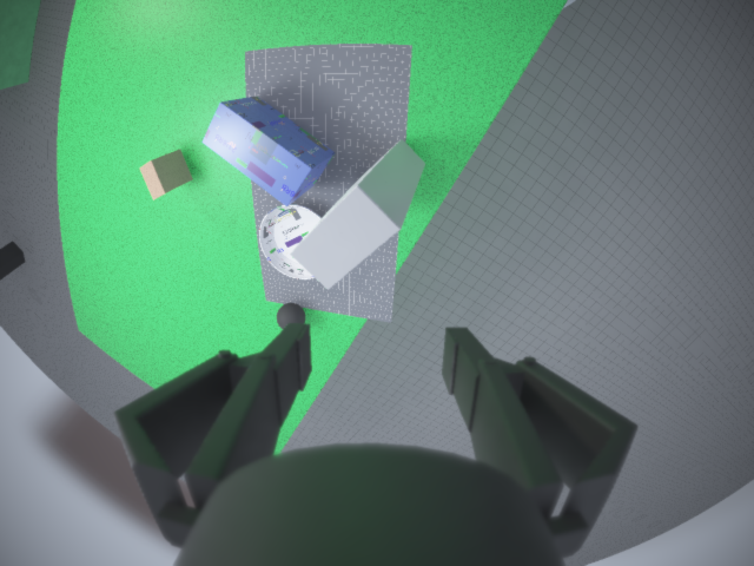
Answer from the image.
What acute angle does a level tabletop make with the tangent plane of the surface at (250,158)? Approx. 0°
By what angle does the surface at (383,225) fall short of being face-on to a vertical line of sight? Approx. 0°
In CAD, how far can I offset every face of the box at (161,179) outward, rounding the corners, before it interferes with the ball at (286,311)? Approx. 29 cm
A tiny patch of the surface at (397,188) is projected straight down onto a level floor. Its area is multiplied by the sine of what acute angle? Approx. 0°
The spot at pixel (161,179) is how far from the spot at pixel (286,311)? Approx. 33 cm
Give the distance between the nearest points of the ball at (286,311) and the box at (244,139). Approx. 23 cm
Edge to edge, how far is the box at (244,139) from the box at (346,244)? Approx. 5 cm
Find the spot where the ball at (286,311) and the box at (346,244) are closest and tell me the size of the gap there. Approx. 25 cm
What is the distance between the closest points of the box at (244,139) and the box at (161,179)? Approx. 14 cm
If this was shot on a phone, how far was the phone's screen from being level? Approx. 34°
